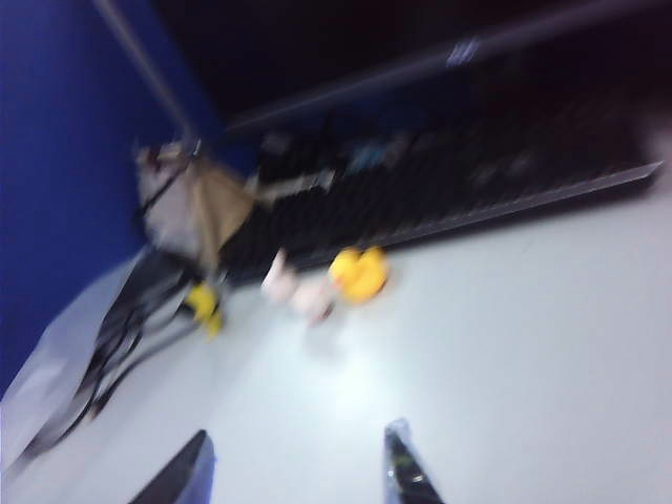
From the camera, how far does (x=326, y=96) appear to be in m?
0.513

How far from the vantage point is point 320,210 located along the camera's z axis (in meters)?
0.521

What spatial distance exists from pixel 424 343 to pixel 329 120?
1.279 ft

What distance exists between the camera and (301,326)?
1.414 ft

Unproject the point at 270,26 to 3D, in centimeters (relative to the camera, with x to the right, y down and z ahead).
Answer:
(-7.2, -22.5, 48.3)

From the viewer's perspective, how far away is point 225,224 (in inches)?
23.61

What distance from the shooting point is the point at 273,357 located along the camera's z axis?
0.412 m

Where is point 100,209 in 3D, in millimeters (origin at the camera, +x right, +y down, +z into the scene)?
(-308, -52, 612)

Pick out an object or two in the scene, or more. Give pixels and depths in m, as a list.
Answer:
- duck (359, 273): 0.410 m
- rabbit (296, 289): 0.422 m

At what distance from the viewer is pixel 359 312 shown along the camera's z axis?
410 millimetres

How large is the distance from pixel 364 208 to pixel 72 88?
0.389 metres

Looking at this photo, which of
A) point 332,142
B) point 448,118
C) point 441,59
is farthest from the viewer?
point 332,142

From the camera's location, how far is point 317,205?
0.538 metres

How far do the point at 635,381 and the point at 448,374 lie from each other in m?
0.106

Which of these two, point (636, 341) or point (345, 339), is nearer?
point (636, 341)

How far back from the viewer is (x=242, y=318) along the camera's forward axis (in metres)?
0.485

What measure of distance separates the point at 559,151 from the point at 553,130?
0.151ft

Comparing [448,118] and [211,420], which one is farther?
[448,118]
